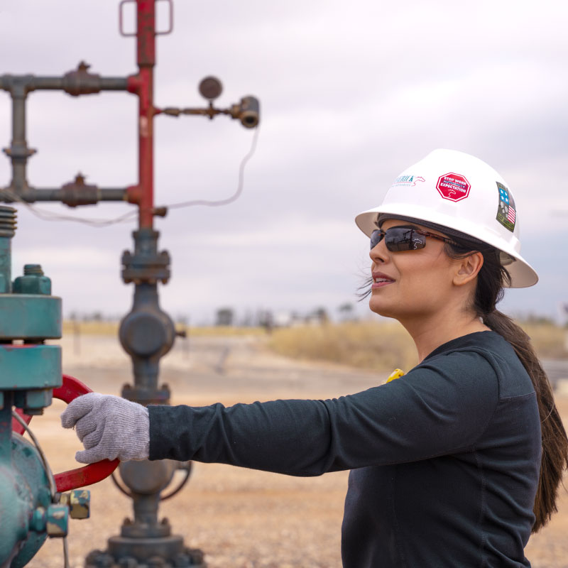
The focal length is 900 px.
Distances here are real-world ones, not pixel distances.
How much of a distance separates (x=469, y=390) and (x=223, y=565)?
14.1 feet

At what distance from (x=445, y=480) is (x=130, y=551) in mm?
3569

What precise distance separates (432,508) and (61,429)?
11550mm

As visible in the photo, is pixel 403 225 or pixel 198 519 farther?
pixel 198 519

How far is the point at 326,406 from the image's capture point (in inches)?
71.2

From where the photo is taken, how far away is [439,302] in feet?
7.25

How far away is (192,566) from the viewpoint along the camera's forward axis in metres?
5.11

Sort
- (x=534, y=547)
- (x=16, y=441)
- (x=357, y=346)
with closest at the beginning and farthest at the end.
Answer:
(x=16, y=441) < (x=534, y=547) < (x=357, y=346)

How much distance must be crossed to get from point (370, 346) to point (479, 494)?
2599 centimetres

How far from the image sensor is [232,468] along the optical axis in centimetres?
1023

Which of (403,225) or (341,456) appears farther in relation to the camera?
(403,225)

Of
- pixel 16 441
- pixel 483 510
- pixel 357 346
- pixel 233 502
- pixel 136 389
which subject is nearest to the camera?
pixel 16 441

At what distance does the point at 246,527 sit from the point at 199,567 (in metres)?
2.04

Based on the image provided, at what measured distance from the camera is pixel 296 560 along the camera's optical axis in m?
5.94

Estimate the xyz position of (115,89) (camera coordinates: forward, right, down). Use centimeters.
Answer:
(538, -101, -116)

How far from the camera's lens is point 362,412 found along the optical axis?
5.92 feet

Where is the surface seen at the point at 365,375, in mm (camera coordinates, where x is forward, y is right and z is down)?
(23125, 2085, 2340)

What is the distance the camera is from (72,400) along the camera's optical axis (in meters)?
1.74

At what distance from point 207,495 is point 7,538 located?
7358 mm

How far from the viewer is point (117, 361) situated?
22469 millimetres

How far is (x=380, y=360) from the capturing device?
87.5 feet

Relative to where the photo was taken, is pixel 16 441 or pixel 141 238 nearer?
pixel 16 441

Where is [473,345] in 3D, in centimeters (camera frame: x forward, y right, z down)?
(208, 44, 14)
